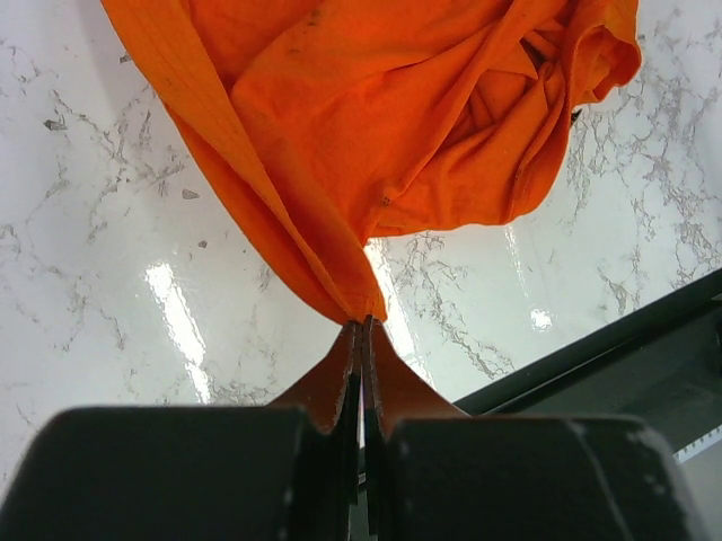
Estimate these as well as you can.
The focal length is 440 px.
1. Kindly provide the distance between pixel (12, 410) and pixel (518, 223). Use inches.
14.8
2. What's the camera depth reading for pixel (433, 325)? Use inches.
13.6
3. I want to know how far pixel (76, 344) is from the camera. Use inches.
10.9
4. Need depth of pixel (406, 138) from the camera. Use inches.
11.8
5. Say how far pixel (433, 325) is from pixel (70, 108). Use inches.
11.2
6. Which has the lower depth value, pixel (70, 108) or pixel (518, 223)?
pixel (70, 108)
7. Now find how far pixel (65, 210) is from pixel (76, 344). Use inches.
3.3
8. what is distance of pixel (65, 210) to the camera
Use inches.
10.7
